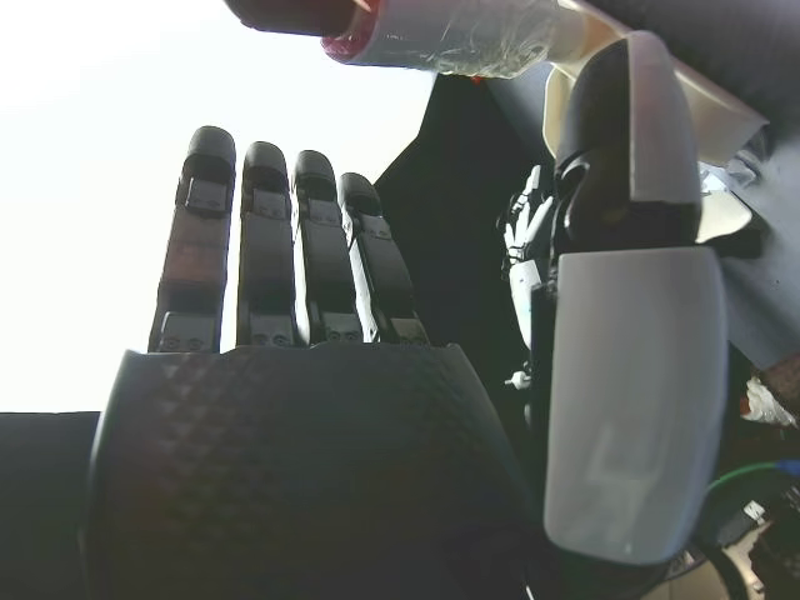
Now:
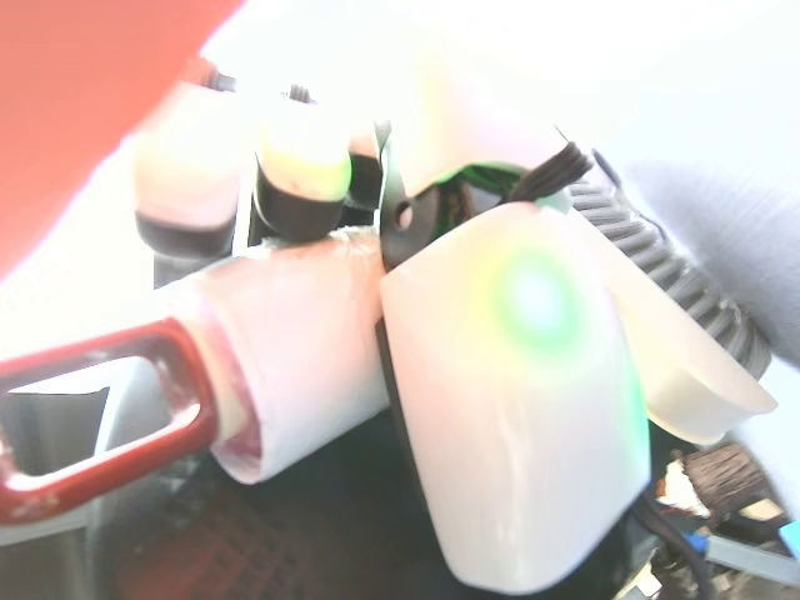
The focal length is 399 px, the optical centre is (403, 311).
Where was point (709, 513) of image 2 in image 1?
[794, 419]
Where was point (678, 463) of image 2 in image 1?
[755, 377]
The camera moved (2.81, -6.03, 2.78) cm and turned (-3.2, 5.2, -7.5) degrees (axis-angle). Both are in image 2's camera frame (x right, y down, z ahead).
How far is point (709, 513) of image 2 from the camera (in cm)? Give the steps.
Same point in image 1: (794, 419)
Lens distortion: too large to triangulate
Depth by eye ≈ 33.1 cm
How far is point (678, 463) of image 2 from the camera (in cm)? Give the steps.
Same point in image 1: (755, 377)
Lens distortion: too large to triangulate
Depth by eye ≈ 35.5 cm
